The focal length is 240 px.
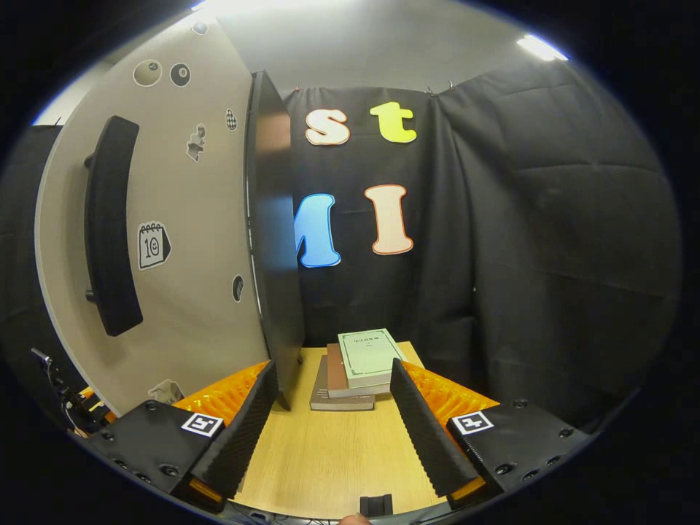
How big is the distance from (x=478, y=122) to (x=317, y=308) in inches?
41.71

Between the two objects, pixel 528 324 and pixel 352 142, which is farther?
pixel 352 142

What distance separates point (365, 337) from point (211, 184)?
2.028ft

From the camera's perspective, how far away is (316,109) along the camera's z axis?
80.8cm

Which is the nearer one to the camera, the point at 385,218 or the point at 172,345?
the point at 172,345

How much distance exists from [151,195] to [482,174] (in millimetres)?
942

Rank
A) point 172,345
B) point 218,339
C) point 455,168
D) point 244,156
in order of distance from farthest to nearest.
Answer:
point 455,168 → point 244,156 → point 218,339 → point 172,345

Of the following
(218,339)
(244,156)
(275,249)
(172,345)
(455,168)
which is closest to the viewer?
(172,345)

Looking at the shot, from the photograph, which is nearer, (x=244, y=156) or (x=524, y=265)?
(x=244, y=156)

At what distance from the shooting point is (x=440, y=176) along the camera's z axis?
2.733 ft

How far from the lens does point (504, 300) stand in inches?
27.01

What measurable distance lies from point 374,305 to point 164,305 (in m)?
0.780

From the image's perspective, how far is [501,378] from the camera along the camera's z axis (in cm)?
62.9

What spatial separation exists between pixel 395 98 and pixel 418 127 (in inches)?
8.50

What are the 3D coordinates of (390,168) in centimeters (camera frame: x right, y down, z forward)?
(16.4, -41.8, 84.4)

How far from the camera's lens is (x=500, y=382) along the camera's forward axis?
0.625 m

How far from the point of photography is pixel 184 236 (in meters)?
0.197

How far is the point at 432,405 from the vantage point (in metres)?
0.083

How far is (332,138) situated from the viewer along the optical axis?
2.680ft

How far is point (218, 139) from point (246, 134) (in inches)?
4.27

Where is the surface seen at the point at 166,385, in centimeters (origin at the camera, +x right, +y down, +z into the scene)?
(-15.8, 12.2, 12.8)

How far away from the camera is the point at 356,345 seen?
2.104 feet

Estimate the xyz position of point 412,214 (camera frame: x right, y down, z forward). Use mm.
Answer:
(242, -212, 862)
